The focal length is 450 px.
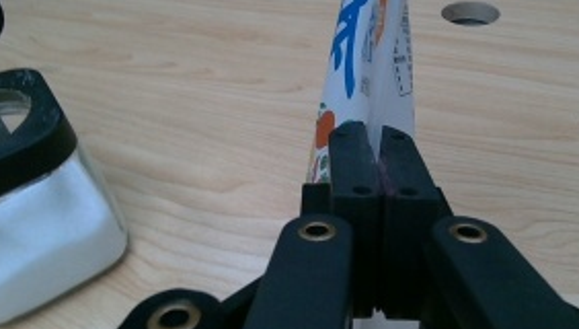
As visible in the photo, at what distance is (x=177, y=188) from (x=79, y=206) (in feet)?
0.222

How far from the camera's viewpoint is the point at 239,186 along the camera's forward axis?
0.257 meters

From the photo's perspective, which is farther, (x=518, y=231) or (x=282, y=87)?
(x=282, y=87)

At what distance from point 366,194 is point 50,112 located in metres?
0.155

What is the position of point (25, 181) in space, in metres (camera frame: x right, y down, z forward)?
(-0.098, 0.006, 0.177)

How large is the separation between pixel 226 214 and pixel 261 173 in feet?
0.111

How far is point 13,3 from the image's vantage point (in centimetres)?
53.6

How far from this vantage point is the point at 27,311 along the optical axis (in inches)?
8.26

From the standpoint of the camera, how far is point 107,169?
0.285m

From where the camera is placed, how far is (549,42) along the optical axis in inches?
12.56

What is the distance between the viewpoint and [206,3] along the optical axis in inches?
18.21

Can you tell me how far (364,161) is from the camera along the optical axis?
9.1cm

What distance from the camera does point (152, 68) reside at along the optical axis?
374 millimetres

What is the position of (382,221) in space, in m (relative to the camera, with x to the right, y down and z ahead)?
(0.017, 0.010, 0.081)

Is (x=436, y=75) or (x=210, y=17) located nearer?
(x=436, y=75)

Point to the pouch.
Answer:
(374, 23)

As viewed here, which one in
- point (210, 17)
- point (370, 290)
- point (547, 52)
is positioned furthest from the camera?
point (210, 17)

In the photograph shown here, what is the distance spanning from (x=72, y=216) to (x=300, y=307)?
172 millimetres
